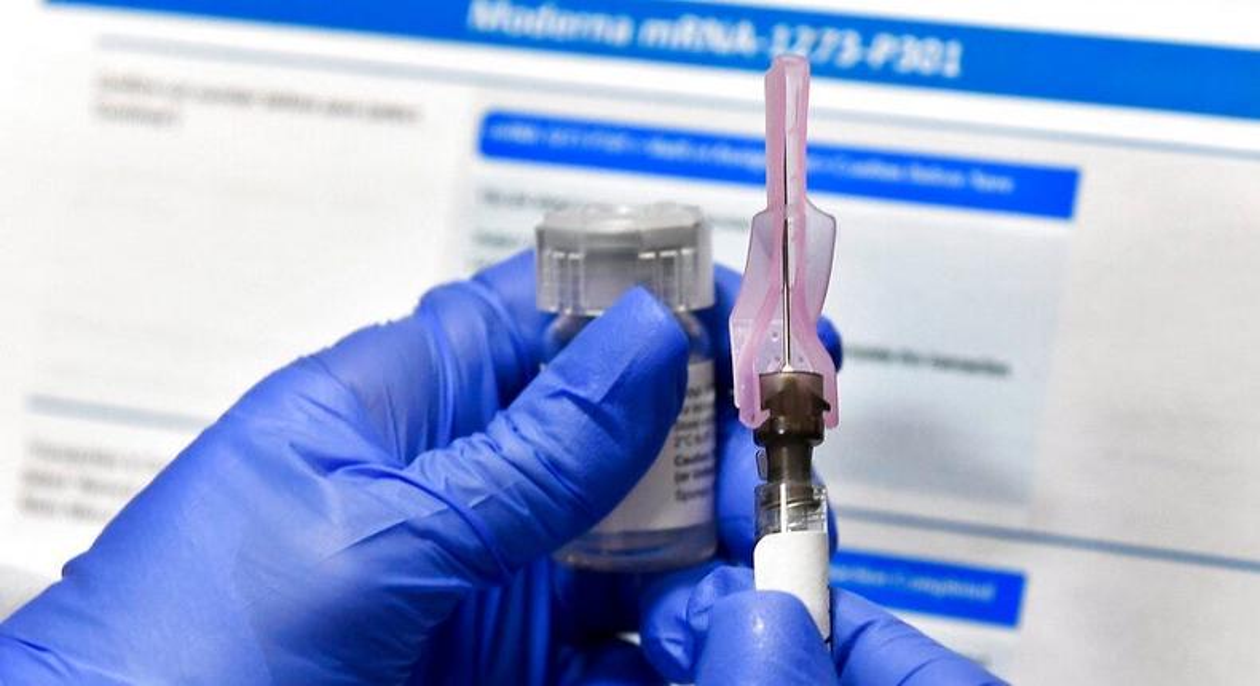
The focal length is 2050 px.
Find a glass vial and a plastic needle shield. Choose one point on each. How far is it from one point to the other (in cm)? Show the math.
Glass vial: pixel (686, 289), depth ≈ 24.9 cm
Plastic needle shield: pixel (785, 257), depth ≈ 23.1 cm
Gap in the image plane ≈ 1.1 cm
Depth gap = 24.9 − 23.1 = 1.8 cm
Straight-line distance = √(gap in the image plane² + depth gap²) = √(1.1² + 1.8²) = 2.1 cm
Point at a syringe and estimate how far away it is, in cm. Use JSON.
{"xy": [788, 353], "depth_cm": 23.2}
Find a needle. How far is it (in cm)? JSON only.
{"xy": [787, 276], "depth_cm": 23.1}
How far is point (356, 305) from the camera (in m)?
0.31
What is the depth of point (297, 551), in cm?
24.1
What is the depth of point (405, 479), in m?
0.24
